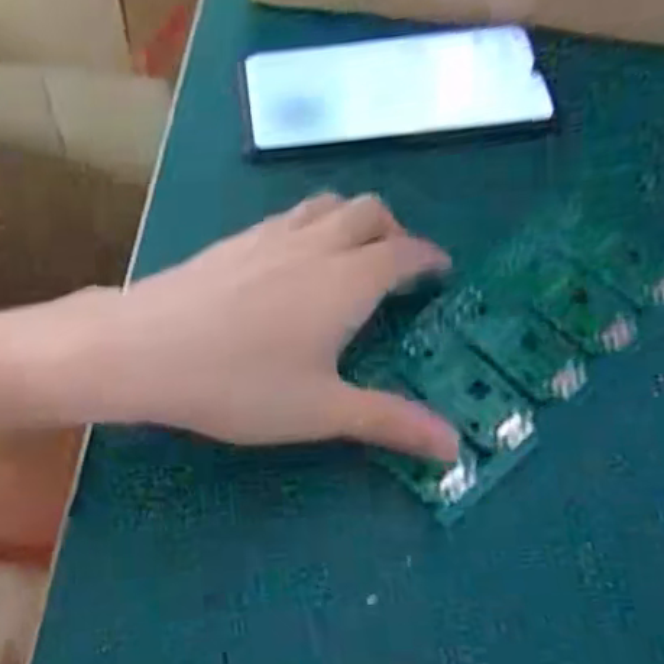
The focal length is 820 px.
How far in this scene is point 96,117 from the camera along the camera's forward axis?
70.6 centimetres

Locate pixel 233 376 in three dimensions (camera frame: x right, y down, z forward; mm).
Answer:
(-34, 15, 277)

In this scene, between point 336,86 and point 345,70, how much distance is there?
0.036 ft

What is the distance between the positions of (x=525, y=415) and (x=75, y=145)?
52.9cm

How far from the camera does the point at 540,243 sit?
39.5 cm

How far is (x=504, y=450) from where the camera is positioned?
343 millimetres

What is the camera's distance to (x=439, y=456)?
0.336 meters

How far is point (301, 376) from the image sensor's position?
0.954ft

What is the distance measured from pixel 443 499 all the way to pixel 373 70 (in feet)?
0.785

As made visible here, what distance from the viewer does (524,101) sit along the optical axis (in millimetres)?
433

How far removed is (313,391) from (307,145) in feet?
0.576

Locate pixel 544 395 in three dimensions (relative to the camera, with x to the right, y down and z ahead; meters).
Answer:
(0.088, 0.027, 0.357)

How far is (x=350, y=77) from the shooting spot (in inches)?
17.64

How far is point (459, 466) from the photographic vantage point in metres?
0.337

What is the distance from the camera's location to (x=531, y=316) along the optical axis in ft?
1.219

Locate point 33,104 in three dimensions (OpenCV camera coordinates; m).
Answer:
(-0.260, -0.198, 0.695)

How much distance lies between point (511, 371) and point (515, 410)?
18mm
